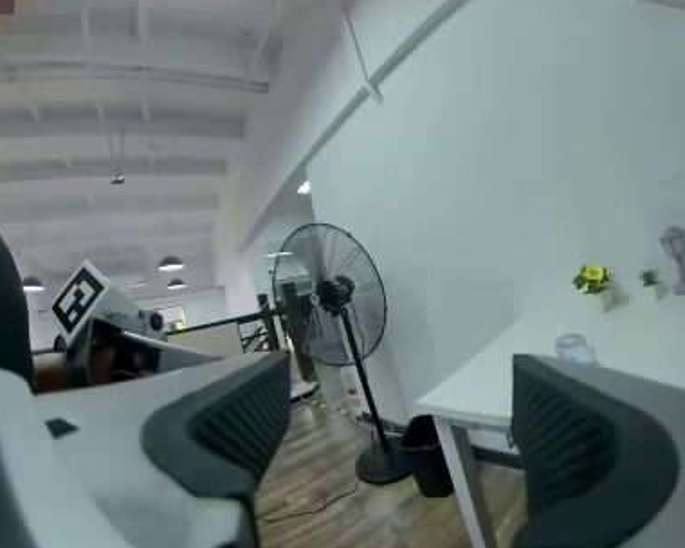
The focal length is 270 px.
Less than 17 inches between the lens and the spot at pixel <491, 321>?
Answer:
no
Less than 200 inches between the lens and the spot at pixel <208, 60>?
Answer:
yes
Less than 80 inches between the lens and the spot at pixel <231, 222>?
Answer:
no
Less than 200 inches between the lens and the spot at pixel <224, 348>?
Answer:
yes
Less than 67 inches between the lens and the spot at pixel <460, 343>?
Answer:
yes
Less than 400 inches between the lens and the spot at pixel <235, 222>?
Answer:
yes
